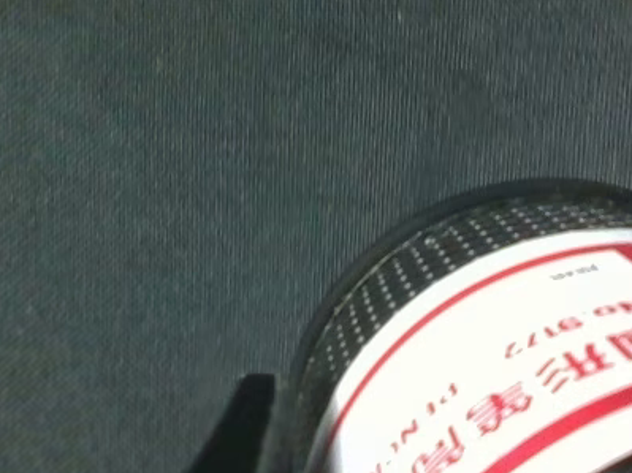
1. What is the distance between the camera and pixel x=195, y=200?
around 0.308 meters
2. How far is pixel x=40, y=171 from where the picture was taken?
around 0.313 meters
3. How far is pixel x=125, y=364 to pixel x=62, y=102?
around 0.088 meters
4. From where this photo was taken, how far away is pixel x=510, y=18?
around 0.287 meters
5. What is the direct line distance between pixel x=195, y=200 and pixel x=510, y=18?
around 0.113 meters
